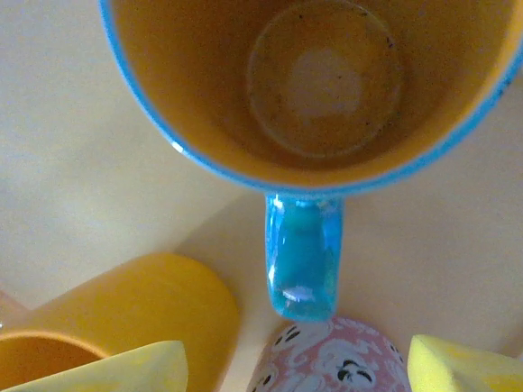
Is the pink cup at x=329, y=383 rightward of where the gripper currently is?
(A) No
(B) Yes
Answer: (B)
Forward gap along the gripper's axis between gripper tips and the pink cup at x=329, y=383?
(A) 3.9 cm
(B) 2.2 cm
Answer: (B)
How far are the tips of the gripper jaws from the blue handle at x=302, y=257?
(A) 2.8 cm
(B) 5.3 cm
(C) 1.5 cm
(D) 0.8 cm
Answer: (A)
